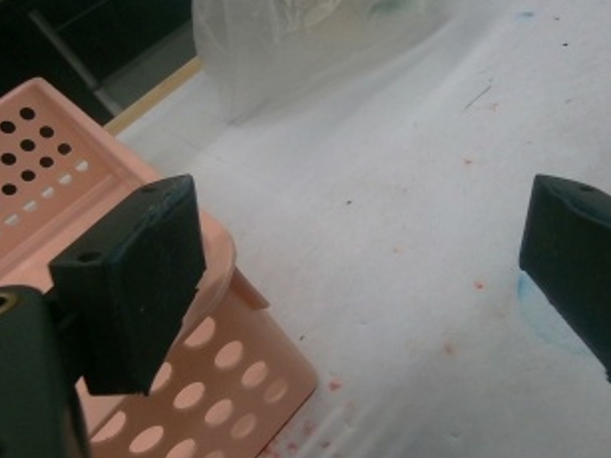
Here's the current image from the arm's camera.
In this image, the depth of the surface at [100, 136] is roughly 19.1 cm.
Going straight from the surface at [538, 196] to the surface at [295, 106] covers 23.7 cm.
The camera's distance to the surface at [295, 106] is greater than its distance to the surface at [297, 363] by 16.1 cm.
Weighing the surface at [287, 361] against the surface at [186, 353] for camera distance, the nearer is the surface at [186, 353].
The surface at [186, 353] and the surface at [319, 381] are 7.1 cm apart.
